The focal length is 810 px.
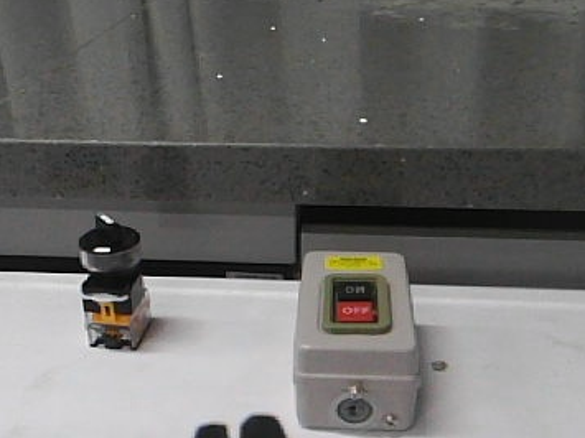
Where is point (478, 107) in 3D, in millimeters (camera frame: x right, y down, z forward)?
(124, -74, 560)

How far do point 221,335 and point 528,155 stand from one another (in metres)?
0.205

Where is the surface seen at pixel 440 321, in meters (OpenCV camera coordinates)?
(0.088, 0.062, 0.490)

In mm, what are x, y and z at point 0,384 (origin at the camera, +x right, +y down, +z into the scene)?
(-160, 91, 431)

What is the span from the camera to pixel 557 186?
0.487m

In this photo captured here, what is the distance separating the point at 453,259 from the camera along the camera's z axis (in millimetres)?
528

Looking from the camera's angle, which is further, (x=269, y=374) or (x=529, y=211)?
(x=529, y=211)

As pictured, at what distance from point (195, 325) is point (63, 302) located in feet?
0.305

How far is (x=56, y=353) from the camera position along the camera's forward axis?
458 millimetres

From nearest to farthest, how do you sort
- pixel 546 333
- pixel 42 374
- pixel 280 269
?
pixel 42 374, pixel 546 333, pixel 280 269

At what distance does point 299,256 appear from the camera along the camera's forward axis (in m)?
0.545

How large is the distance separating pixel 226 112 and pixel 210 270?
109mm

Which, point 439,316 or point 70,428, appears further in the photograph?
point 439,316

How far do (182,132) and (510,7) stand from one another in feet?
1.625

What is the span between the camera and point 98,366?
0.447 metres

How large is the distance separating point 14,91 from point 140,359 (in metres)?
0.269

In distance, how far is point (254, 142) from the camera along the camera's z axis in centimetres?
50.2

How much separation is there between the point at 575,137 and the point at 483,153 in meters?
0.059

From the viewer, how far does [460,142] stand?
1.618 ft

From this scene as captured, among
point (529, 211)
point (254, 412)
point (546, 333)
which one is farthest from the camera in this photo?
point (529, 211)

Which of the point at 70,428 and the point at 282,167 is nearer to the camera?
the point at 70,428

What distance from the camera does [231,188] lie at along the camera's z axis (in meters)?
0.507

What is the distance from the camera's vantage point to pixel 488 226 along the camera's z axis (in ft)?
1.704
